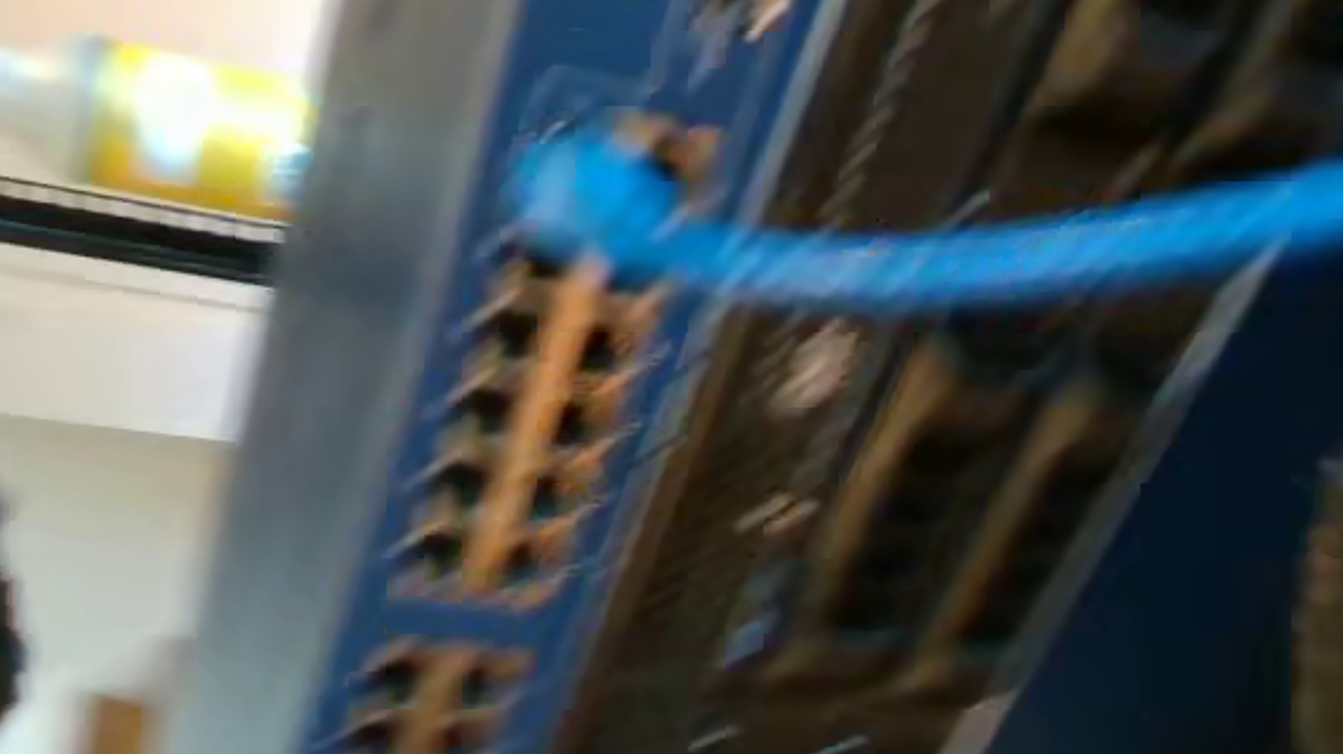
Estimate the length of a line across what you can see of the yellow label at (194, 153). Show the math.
Physical span ≈ 6.3 cm
Edges: (185, 201), (213, 65)
Span in the image = √((213 - 185)² + (201 - 65)²) = 139 px
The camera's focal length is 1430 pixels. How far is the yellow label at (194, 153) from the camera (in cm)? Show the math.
Distance from the camera = focal length × physical span / span in the image = 1430 × 6.3 / 139 = 64.8 cm
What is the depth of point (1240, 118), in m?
0.220
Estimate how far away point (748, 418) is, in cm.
23.8
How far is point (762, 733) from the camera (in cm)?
27.4
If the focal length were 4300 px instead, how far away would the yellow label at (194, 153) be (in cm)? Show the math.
Distance from the camera = focal length × physical span / span in the image = 4300 × 6.3 / 139 = 194.9 cm
